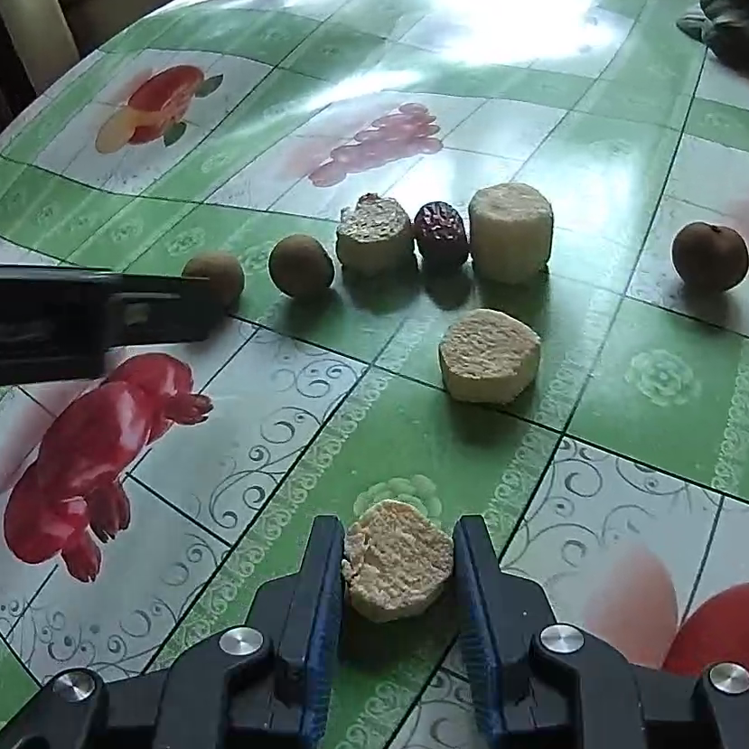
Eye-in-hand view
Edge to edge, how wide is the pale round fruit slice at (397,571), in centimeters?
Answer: Approximately 2.4 cm.
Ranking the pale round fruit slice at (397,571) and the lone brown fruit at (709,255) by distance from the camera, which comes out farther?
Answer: The lone brown fruit is the more distant one.
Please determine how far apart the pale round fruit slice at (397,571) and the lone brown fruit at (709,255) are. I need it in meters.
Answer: My estimate is 0.133 m.
